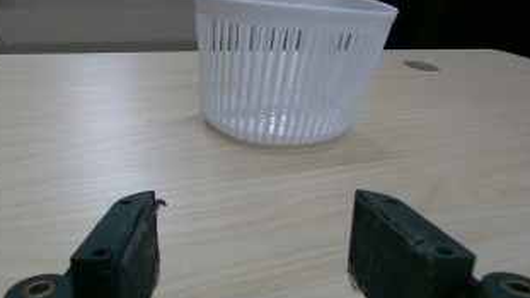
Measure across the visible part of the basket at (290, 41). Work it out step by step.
True size ≈ 12.4 cm
Opposite edges: (200, 65), (374, 65)
Apparent size = 374 - 200 = 174 px
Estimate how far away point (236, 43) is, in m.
0.239
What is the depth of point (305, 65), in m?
0.237
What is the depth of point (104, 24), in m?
1.430
